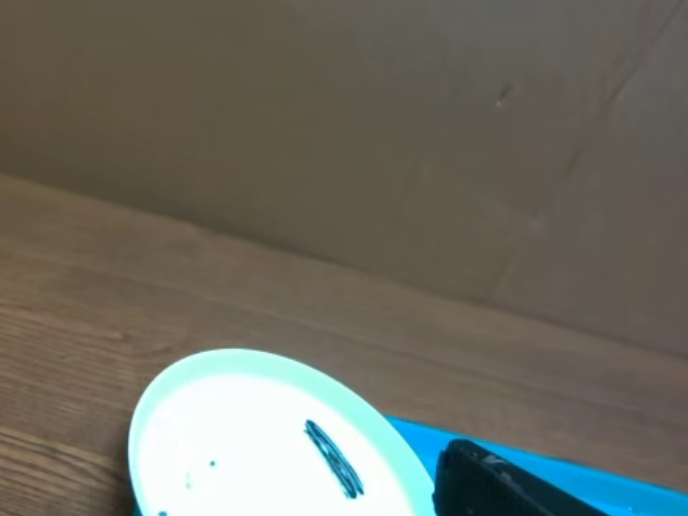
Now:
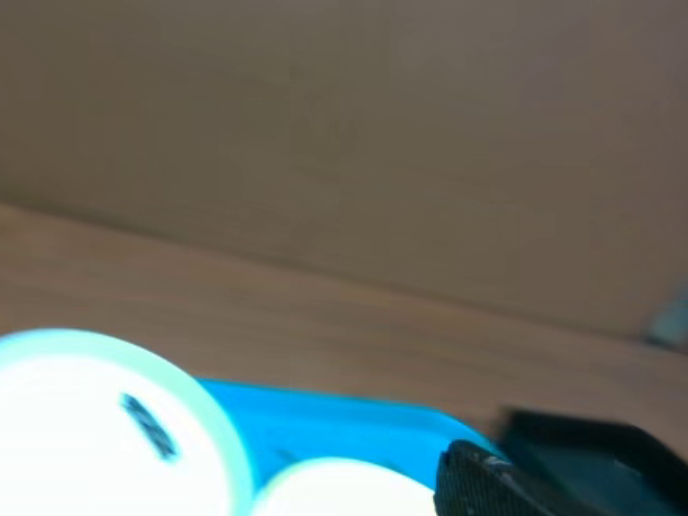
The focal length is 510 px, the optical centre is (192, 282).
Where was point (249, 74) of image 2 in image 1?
[451, 96]
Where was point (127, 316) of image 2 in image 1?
[306, 341]
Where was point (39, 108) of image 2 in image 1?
[230, 134]
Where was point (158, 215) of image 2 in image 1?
[337, 240]
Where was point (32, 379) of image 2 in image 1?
[221, 393]
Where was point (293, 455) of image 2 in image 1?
hidden
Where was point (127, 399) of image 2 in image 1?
[311, 427]
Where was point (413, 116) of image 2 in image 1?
[659, 138]
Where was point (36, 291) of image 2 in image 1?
[219, 308]
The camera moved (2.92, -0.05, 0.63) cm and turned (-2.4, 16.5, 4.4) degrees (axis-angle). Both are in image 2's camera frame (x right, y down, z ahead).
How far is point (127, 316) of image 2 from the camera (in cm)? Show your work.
Match in image 1: (306, 341)
Lens distortion: small
Without the rotation = (306, 341) rotated by (2.4, -16.5, -4.4) degrees = (160, 315)
Shift in x = 160 - 127 = 33 px
Pixels from centre = 160 - 192 = -32 px
Depth = (focal length * move right - pixels from centre * move ahead) / shift = (510 * 2.92 - (-32) * 0.63) / 33 = (1489.2 - (-20.16)) / 33 = 1509.36 / 33 = 45.7 cm
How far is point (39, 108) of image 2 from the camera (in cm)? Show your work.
Match in image 1: (230, 134)
Lens distortion: small
Without the rotation = (230, 134) rotated by (2.4, -16.5, -4.4) degrees = (68, 110)
Shift in x = 68 - 39 = 29 px
Pixels from centre = 68 - 192 = -124 px
Depth = (focal length * move right - pixels from centre * move ahead) / shift = (510 * 2.92 - (-124) * 0.63) / 29 = (1489.2 - (-78.12)) / 29 = 1567.32 / 29 = 54.0 cm
